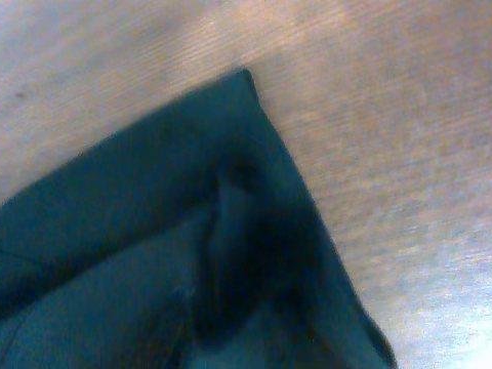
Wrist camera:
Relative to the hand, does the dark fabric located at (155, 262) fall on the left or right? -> Left.
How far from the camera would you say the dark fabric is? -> 0.169 meters.
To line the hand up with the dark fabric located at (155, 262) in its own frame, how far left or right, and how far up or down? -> Left: 0.038 meters; down: 0.036 meters.
